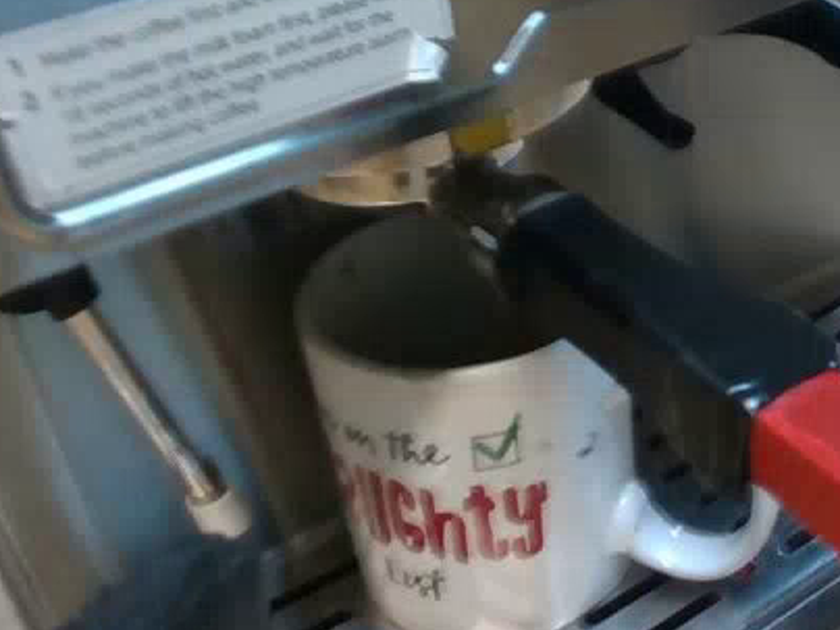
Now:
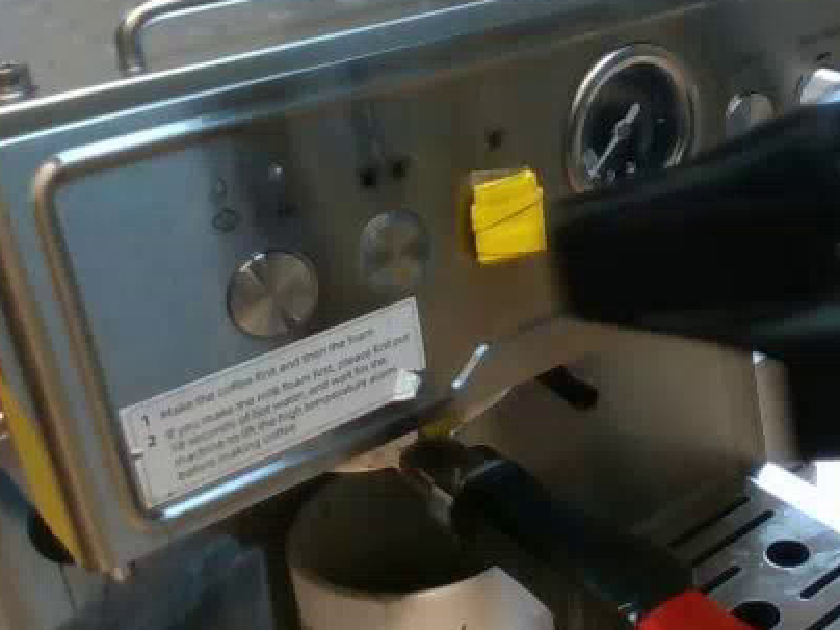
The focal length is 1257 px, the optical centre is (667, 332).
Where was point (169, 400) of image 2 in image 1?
[52, 37]
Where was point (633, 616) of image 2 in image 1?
[751, 403]
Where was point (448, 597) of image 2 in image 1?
[497, 379]
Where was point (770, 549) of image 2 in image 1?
out of view
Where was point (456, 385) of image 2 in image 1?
[499, 70]
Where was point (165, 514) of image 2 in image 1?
[60, 219]
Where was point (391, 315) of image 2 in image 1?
out of view
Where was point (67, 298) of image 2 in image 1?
out of view
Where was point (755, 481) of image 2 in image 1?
out of view
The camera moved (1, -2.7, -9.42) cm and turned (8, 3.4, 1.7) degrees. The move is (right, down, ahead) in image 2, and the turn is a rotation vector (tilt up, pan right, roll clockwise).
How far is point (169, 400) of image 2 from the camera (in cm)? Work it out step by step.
Same point in image 1: (52, 37)
Lens distortion: small
Without the rotation = (52, 37) rotated by (-8, -3.4, -1.7) degrees = (-35, 231)
Disparity in x = -35 - 169 = -204 px
Pixels from centre = -35 - 667 = -702 px
Depth = (focal length * move right - pixels from centre * move ahead) / disparity = (1257 * 1 - (-702) * (-9.42)) / (-204) = (1257 - 6612.84) / (-204) = -5355.84 / (-204) = 26.3 cm
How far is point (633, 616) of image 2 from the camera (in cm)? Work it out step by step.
Same point in image 1: (751, 403)
Lens distortion: small
Without the rotation = (751, 403) rotated by (-8, -3.4, -1.7) degrees = (682, 580)
Disparity in x = 682 - 633 = 49 px
Pixels from centre = 682 - 667 = 15 px
Depth = (focal length * move right - pixels from centre * move ahead) / disparity = (1257 * 1 - 15 * (-9.42)) / 49 = (1257 - (-141.3)) / 49 = 1398.3 / 49 = 28.5 cm
